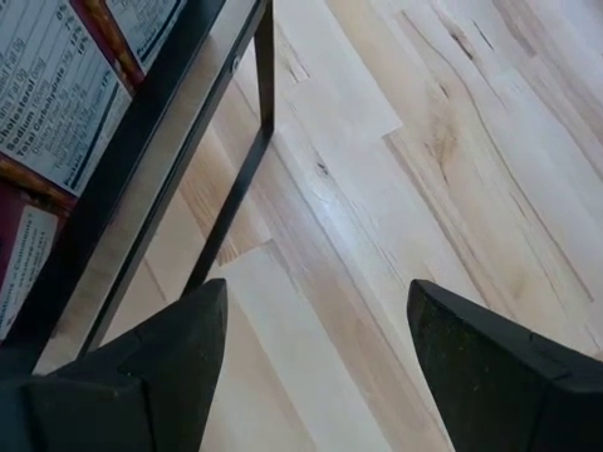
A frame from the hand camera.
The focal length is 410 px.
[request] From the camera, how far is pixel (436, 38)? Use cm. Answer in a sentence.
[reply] The distance between the lens and pixel (436, 38) is 34.4 cm.
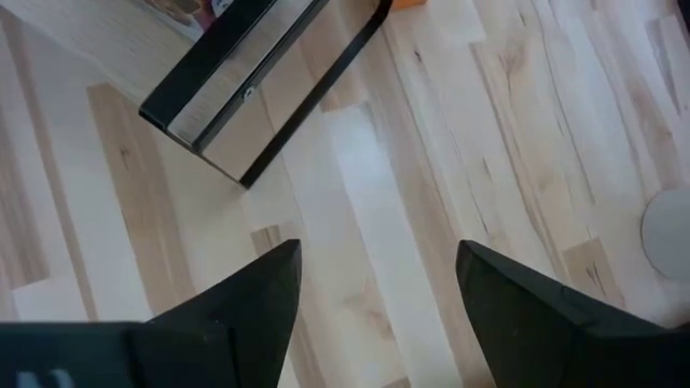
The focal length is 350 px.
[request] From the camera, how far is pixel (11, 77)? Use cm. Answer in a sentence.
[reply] The distance between the lens and pixel (11, 77) is 26.8 cm.
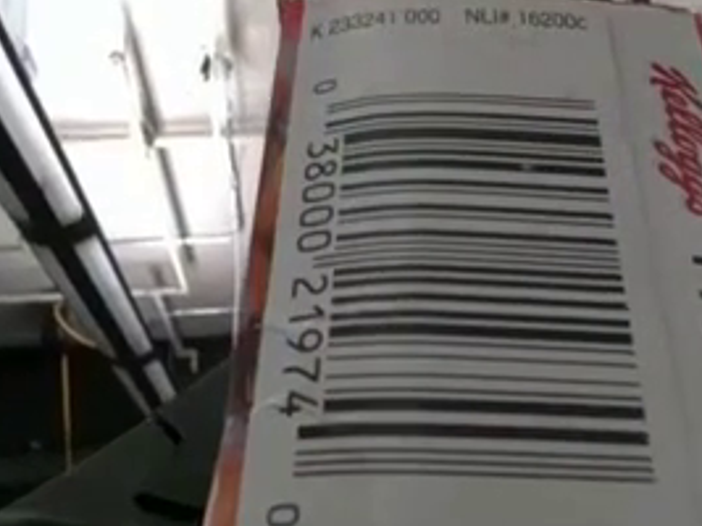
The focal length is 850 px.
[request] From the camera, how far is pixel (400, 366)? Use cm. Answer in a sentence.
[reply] The distance between the lens and pixel (400, 366) is 7.9 cm.
